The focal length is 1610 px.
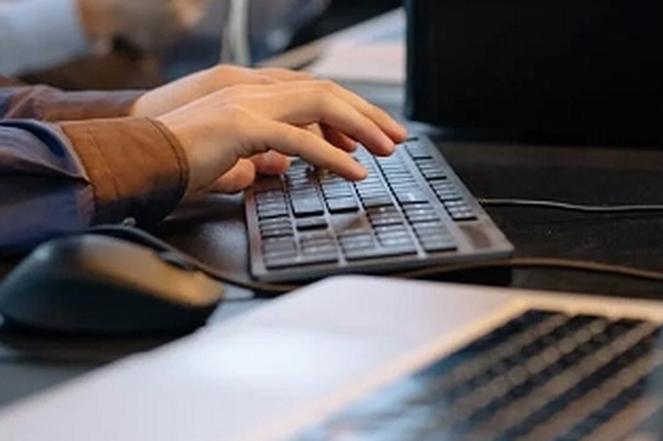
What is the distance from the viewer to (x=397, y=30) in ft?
6.68

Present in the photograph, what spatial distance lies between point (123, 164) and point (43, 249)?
0.18m

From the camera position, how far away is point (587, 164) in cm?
120

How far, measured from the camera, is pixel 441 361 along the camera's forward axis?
605 mm

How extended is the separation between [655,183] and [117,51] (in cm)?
135

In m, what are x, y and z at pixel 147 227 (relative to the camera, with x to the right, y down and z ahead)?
(-0.11, 0.00, 0.94)

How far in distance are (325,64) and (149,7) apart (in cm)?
58

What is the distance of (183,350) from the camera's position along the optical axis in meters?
0.62

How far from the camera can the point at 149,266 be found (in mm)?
712

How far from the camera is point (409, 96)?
4.42ft

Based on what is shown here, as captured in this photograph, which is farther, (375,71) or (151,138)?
(375,71)

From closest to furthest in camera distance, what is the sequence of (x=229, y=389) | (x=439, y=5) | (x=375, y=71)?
(x=229, y=389) < (x=439, y=5) < (x=375, y=71)

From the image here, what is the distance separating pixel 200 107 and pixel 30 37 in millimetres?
1336

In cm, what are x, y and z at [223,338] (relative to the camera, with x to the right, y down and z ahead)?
(-4, 5, 64)

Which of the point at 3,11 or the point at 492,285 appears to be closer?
the point at 492,285

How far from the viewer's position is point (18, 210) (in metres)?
0.87

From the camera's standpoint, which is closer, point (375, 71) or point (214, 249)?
point (214, 249)

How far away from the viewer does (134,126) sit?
0.93m

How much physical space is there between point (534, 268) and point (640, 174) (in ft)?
1.07

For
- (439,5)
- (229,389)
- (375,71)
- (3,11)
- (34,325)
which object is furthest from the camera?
(3,11)

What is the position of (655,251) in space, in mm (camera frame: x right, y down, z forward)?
(179, 17, 904)

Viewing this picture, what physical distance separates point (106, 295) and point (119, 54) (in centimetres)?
168

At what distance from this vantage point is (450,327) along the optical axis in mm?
653
